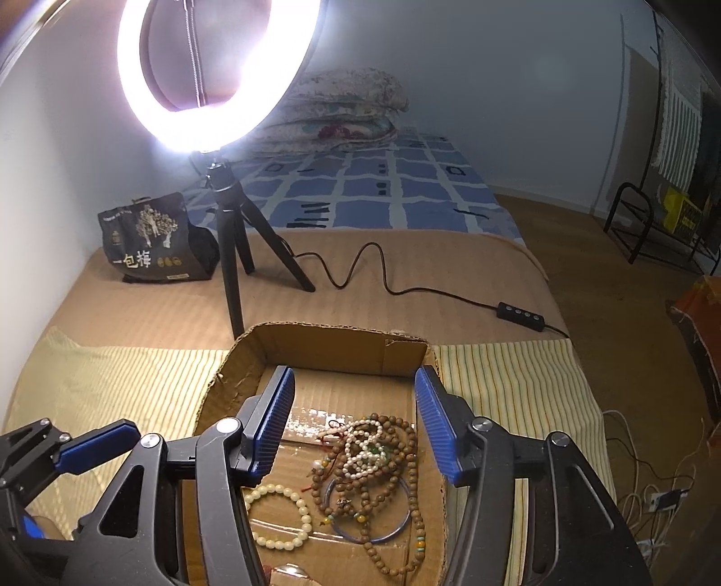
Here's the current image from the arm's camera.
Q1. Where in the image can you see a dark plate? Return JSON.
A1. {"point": null}

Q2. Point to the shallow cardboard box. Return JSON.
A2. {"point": [325, 345]}

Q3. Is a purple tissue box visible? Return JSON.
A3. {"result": false}

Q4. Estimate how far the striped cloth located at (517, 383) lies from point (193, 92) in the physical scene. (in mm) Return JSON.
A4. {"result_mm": 423}

